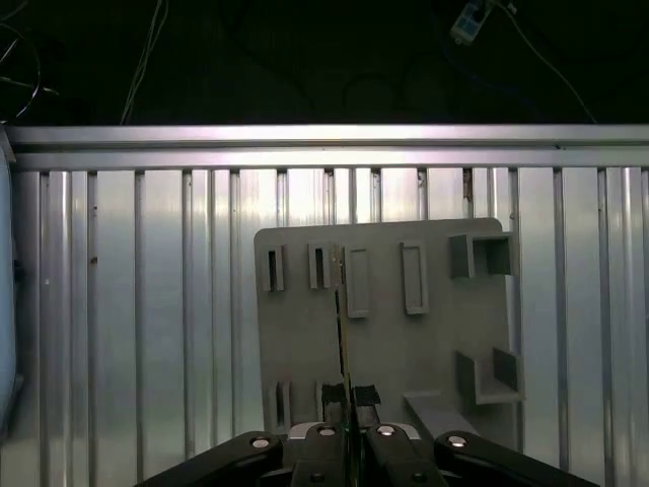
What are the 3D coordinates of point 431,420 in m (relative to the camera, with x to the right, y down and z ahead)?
(0.076, 0.122, 0.283)

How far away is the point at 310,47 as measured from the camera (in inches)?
46.31

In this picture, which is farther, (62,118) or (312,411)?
(62,118)

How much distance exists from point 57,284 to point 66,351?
5.6 cm

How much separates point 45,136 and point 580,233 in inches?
18.31

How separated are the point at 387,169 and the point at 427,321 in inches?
5.17

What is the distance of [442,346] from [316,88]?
39.74 inches

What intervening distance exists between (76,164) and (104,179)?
0.026 m

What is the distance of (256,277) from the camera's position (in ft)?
1.094

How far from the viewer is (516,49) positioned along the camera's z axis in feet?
3.914

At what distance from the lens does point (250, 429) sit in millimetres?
334

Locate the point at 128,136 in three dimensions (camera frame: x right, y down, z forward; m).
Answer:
(-0.165, -0.094, 0.335)

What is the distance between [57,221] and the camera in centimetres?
33.4

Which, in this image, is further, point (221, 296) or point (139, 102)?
point (139, 102)

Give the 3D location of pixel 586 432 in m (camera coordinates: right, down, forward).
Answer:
(0.226, 0.158, 0.341)

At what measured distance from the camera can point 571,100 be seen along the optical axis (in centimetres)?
119.7

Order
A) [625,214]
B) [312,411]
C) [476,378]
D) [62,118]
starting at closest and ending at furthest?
[476,378] → [312,411] → [625,214] → [62,118]

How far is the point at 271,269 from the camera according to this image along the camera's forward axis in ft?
1.037

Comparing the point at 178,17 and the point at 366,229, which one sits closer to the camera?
the point at 366,229

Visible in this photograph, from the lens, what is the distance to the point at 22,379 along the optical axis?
0.314m

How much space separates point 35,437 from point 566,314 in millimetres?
459

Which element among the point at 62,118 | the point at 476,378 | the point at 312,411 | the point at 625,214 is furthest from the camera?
the point at 62,118

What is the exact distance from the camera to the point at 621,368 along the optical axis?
34.3cm
